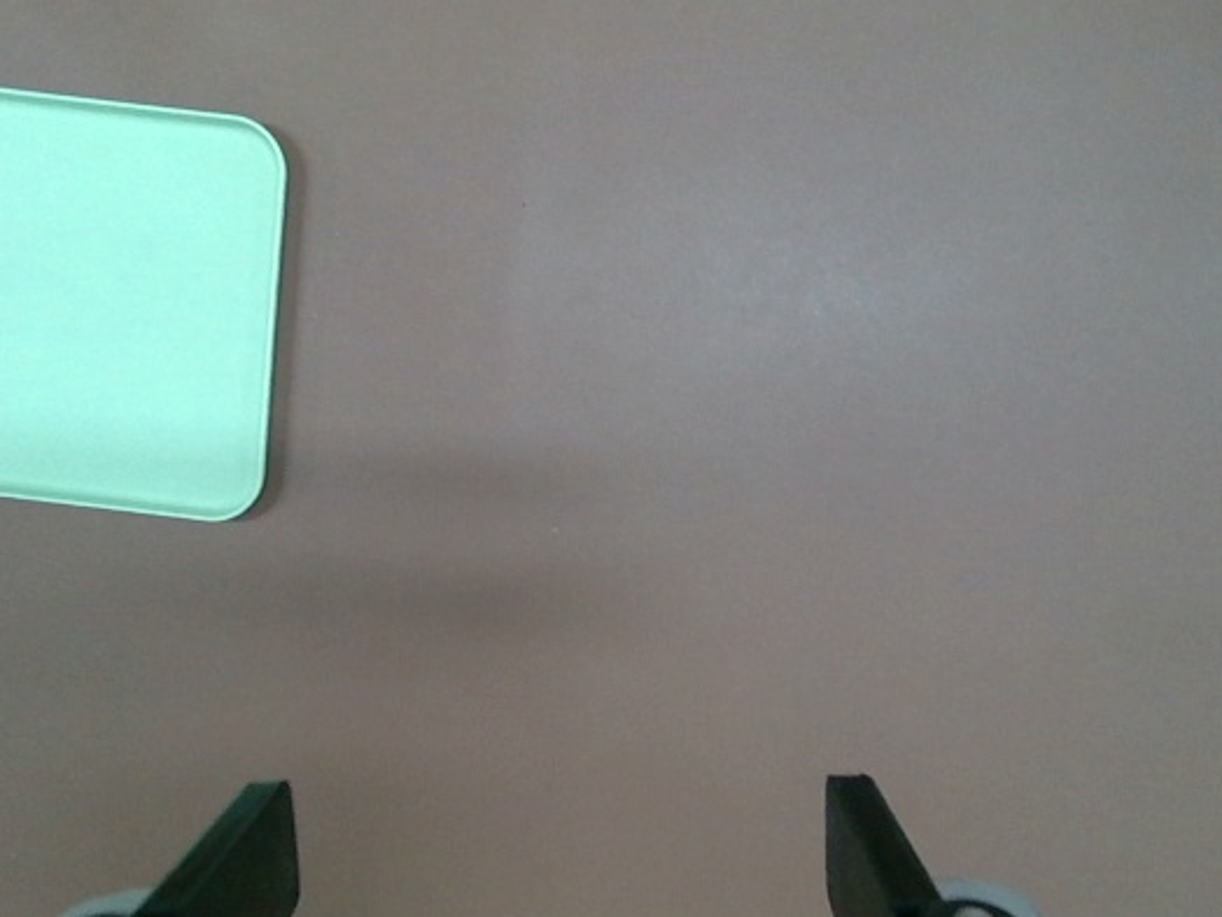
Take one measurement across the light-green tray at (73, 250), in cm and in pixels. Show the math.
Actual size ≈ 26.5 cm
Opposite edges: (41, 498), (87, 101)
Apparent size = sqrt((87 - 41)^2 + (498 - 101)^2) = 400 px
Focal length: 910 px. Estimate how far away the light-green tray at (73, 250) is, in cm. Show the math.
Depth = focal length * actual size / apparent size = 910 * 26.5 / 400 = 60.3 cm
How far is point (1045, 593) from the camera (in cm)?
61.1
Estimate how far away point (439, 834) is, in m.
0.638
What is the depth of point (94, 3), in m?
0.577
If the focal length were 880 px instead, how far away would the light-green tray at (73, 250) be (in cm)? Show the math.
Depth = focal length * actual size / apparent size = 880 * 26.5 / 400 = 58.3 cm
